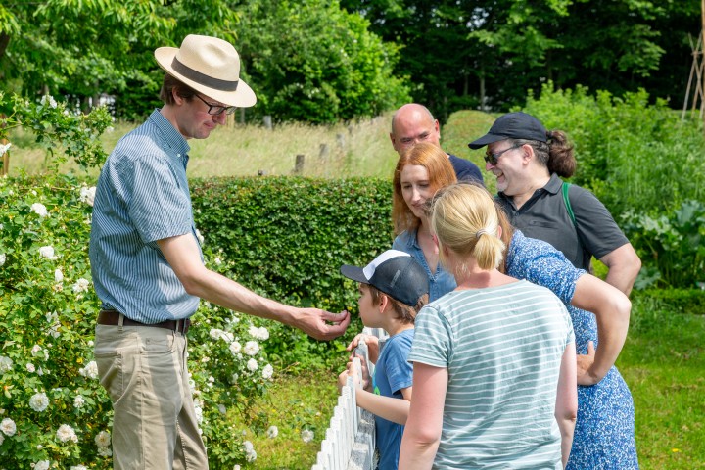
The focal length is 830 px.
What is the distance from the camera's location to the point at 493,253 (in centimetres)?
225

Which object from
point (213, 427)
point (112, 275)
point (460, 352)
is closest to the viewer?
point (460, 352)

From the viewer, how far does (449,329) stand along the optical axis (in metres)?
2.19

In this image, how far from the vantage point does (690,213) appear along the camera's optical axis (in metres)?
9.66

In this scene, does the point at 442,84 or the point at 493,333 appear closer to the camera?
the point at 493,333

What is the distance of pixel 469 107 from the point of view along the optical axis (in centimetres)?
3969

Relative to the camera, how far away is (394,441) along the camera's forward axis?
3162 millimetres

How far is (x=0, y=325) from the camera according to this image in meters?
3.53

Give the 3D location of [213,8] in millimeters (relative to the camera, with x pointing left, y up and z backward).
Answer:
(1811, 2963, -10875)

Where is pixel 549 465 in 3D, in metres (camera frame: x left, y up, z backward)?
(-0.56, -0.65, -2.35)

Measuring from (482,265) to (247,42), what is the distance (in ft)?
70.7

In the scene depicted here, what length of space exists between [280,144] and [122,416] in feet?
42.8

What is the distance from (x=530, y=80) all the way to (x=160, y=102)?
65.1 ft

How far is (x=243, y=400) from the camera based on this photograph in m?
4.88

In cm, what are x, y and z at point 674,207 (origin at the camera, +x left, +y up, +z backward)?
(-409, 36, -1059)

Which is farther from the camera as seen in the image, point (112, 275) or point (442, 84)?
point (442, 84)

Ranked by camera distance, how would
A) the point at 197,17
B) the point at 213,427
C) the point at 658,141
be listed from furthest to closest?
1. the point at 658,141
2. the point at 197,17
3. the point at 213,427

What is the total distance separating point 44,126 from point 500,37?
3318 cm

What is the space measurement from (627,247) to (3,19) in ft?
25.4

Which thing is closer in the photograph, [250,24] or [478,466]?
[478,466]

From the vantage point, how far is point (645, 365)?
7504 mm

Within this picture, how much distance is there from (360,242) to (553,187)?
435cm

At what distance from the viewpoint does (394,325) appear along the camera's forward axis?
9.78ft
